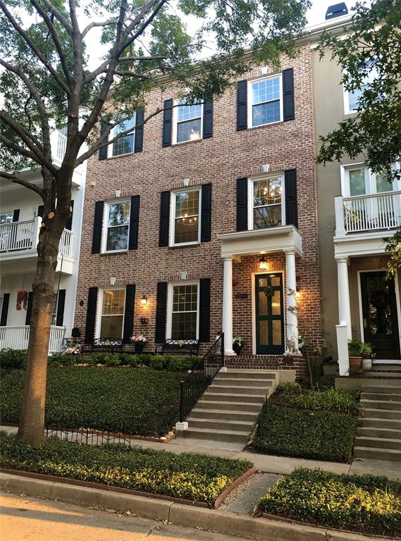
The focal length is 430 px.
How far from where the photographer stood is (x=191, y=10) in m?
9.41

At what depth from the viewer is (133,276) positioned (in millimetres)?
14477

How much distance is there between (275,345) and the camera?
40.1 feet

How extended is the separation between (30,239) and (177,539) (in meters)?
12.8

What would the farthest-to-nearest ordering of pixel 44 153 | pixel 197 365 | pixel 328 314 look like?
pixel 328 314 → pixel 197 365 → pixel 44 153

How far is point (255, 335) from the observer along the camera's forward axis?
12359mm

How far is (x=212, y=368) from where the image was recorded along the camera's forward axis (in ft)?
35.7

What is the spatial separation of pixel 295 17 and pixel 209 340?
8.41 meters

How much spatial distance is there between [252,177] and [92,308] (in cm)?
690

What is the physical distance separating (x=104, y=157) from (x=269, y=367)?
995 centimetres

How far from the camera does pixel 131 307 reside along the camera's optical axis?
14195 millimetres

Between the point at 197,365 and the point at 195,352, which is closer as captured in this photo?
the point at 197,365

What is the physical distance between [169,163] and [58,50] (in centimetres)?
686

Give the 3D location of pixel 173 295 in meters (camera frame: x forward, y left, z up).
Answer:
(13.91, 0.87, -0.80)

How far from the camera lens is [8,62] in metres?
10.2

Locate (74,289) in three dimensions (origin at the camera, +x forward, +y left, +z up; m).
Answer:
(15.31, 4.45, -0.69)

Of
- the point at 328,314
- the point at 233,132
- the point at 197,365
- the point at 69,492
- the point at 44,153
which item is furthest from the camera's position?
the point at 233,132

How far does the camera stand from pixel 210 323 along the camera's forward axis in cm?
1289

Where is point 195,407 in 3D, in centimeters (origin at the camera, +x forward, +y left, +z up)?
(930, 10, -294)

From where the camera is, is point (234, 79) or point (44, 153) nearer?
point (44, 153)

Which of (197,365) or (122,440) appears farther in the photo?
(197,365)

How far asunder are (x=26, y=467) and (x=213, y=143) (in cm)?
1122

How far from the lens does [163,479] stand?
508 cm
